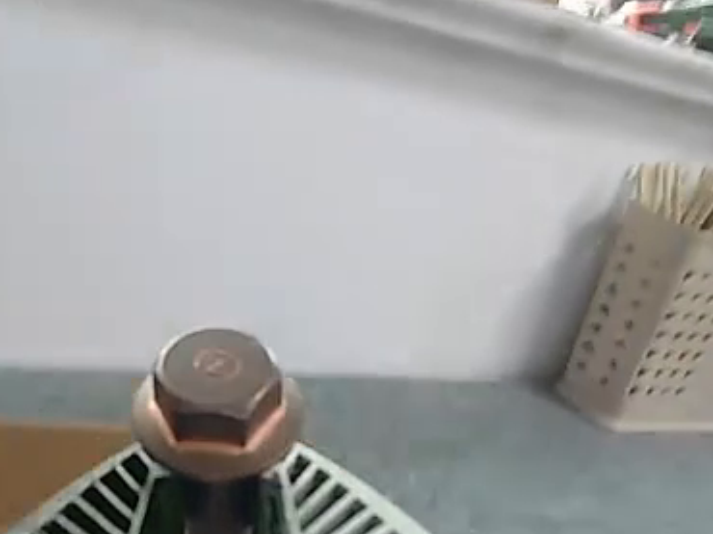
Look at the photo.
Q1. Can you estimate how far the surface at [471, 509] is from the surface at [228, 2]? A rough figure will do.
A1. 33 cm

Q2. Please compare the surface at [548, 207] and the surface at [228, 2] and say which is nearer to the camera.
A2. the surface at [228, 2]

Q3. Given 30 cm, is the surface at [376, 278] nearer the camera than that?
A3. no

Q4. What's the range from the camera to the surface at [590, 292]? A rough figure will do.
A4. 71 cm

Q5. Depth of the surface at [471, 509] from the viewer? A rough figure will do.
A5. 52 cm

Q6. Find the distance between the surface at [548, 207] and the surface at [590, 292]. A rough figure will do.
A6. 9 cm

